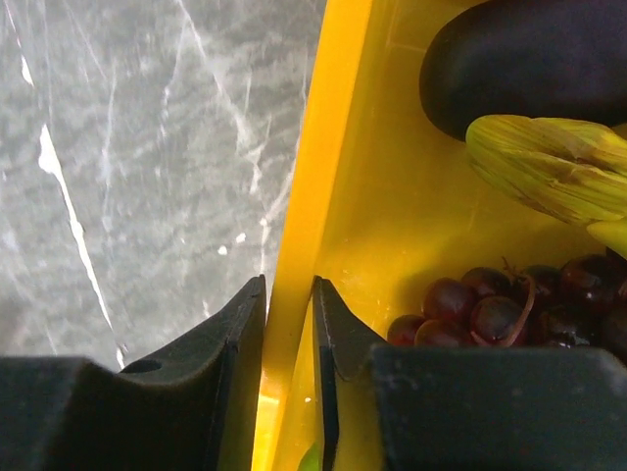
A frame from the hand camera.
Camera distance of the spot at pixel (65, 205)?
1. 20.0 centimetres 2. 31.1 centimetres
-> 1.
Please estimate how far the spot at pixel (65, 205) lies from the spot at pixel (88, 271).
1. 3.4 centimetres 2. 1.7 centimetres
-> 1.
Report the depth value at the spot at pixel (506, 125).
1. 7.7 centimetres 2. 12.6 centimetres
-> 2.
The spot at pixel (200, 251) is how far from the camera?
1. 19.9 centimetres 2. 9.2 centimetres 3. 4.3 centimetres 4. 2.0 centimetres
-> 1.
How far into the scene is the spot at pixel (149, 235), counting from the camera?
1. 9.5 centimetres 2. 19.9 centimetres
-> 2.
